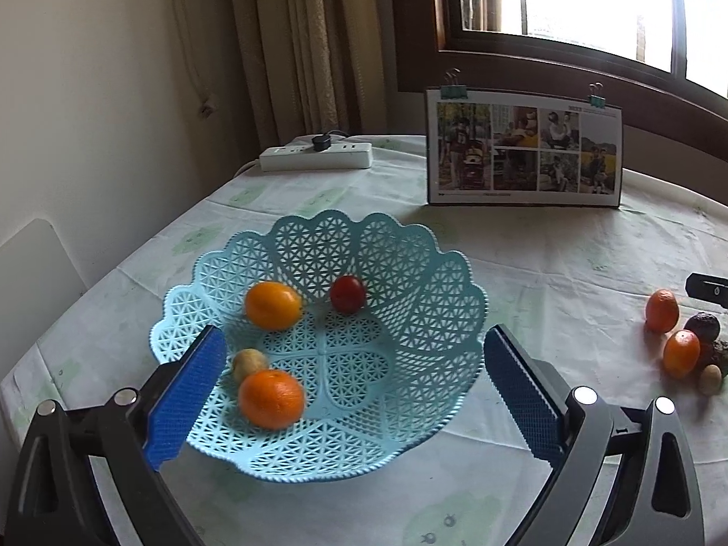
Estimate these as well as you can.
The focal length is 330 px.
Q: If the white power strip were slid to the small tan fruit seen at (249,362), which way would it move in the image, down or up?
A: down
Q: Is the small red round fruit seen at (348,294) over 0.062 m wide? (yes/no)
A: No
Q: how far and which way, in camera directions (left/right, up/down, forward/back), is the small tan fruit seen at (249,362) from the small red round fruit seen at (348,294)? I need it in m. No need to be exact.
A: 0.06 to the left, 0.04 down and 0.05 back
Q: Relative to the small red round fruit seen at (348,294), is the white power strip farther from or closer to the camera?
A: farther
